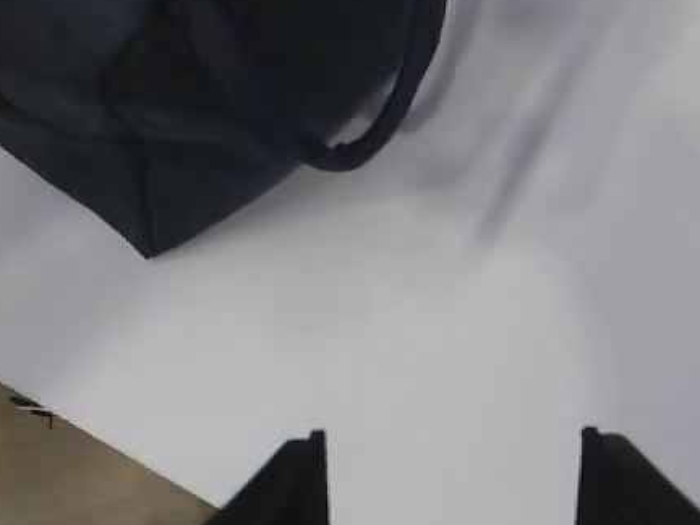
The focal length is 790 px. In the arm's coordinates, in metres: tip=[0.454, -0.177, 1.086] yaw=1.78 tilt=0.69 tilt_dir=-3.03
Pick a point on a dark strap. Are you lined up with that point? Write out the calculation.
Dark strap: pixel (219, 42)
Spot straight below the gripper: (395, 521)
Error right in the image ≈ -0.068 m
Error up in the image ≈ 0.163 m
Image right, in the arm's axes = (cos(yaw), sin(yaw)) = (cos(1.78), sin(1.78)) = (-0.208, 0.978)
Image up, in the arm's axes = (-sin(yaw), cos(yaw)) = (-0.978, -0.208)
Move = error right × image right + error up × image up = -0.068 × (-0.208, 0.978) + 0.163 × (-0.978, -0.208) = (-0.145, -0.100) m
Goal = tip + move = (0.454, -0.177) + (-0.145, -0.100) = (0.309, -0.277) m
Length of the move = √((-0.145)² + (-0.100)²) = 0.176 m
Lined up (within 0.02 m)? 0.176 ≥ 0.02, so no
